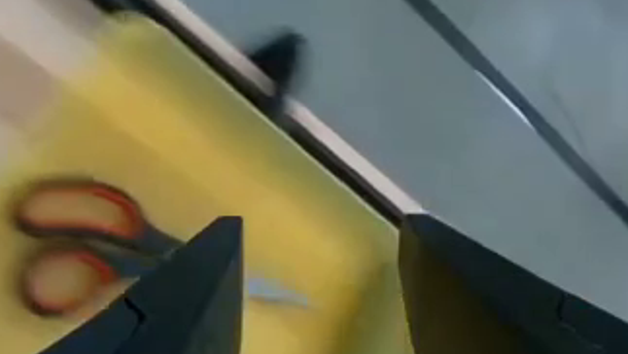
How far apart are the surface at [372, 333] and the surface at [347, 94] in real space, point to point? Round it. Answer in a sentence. Between the surface at [372, 333] and the surface at [347, 94], the distance is 4 feet.
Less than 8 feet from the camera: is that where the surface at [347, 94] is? Yep
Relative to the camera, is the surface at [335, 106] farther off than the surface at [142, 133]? Yep
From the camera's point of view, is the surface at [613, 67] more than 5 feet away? Yep
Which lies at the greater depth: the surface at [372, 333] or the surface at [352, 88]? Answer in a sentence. Depth comparison of the surface at [372, 333] and the surface at [352, 88]: the farther is the surface at [352, 88].
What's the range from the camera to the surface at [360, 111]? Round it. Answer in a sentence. From where the picture was taken, the surface at [360, 111] is about 5 feet away.
